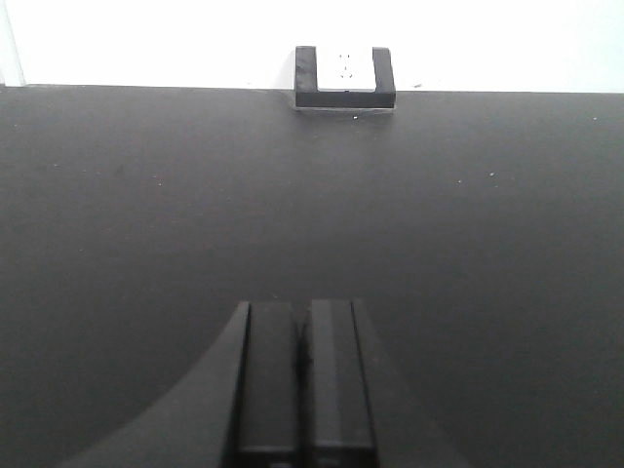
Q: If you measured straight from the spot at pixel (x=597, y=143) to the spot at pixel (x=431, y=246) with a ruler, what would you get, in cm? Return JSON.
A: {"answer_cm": 35.7}
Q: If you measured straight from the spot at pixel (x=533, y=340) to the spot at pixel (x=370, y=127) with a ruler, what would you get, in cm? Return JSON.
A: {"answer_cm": 39.1}
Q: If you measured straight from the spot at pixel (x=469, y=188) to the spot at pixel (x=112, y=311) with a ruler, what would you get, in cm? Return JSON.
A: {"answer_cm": 36.1}
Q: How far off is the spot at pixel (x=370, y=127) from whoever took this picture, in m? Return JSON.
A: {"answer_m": 0.649}
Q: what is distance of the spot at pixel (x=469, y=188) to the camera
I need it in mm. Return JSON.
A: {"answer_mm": 502}
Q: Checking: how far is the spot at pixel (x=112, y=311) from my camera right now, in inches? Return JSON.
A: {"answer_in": 13.1}
